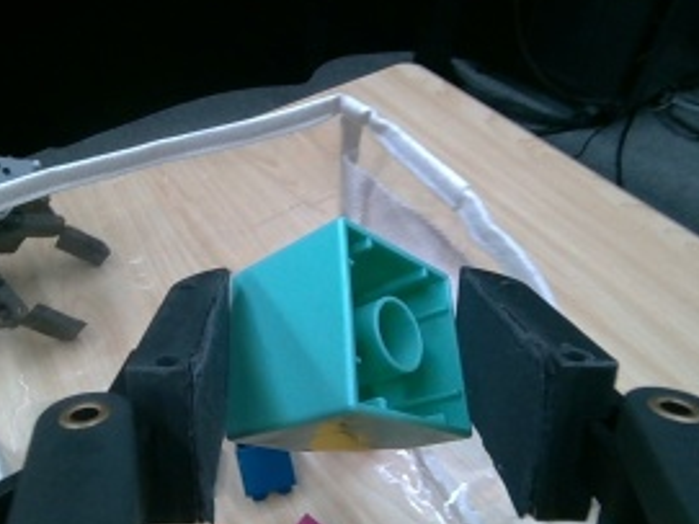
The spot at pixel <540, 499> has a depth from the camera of 3.1 inches.
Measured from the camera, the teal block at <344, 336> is 3.5 inches away.
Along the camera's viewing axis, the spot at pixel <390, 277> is 4.9 inches out.
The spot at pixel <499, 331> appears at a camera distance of 3.4 inches.
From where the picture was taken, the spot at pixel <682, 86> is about 74.2 inches away.
